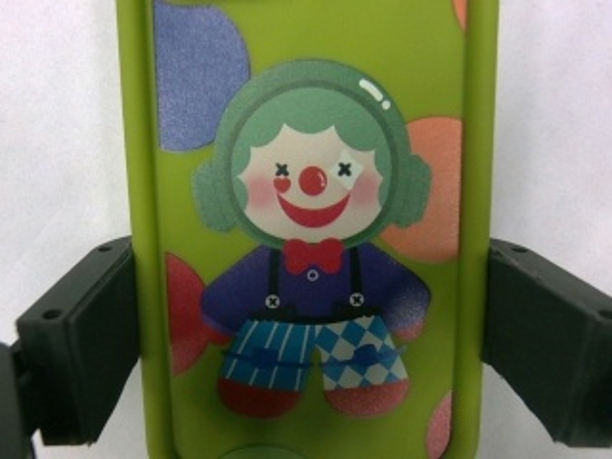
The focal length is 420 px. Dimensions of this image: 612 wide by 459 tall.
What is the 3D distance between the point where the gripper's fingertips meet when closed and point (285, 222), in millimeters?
37

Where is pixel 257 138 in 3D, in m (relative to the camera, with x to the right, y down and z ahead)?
(-0.009, -0.016, 0.074)

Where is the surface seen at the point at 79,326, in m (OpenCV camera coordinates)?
(-0.033, 0.014, 0.058)

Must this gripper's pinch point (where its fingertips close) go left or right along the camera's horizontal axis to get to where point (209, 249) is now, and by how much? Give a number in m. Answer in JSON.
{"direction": "left", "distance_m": 0.019}

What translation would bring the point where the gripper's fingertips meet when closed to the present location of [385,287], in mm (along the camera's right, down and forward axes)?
(14, 5, -33)

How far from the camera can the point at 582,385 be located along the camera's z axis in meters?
0.064

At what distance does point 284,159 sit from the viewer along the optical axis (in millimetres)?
75

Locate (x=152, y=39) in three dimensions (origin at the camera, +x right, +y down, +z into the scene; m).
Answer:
(-0.027, -0.034, 0.071)

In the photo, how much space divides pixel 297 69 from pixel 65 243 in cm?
7.0

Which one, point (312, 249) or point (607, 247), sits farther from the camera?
point (607, 247)

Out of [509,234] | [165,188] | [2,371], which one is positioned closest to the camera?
[2,371]

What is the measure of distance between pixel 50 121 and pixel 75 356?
63mm

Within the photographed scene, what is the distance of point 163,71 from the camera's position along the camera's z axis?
72mm

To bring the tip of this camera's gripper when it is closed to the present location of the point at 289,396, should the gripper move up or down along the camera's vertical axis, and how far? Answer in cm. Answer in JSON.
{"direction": "down", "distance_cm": 2.7}

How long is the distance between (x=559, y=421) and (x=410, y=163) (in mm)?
48

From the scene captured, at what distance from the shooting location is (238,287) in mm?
78

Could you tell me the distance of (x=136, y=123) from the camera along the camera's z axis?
0.072m

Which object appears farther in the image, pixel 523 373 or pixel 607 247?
pixel 607 247

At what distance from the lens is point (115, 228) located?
0.321 ft

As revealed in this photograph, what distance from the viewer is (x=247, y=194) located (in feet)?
0.249

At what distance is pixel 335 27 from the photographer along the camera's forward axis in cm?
7.3

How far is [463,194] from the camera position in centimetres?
7.9

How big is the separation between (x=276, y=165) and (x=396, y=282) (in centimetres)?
3.2

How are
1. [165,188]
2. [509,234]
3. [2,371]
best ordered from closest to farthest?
[2,371]
[165,188]
[509,234]

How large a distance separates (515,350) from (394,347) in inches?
0.82

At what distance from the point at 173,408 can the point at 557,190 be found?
101 mm
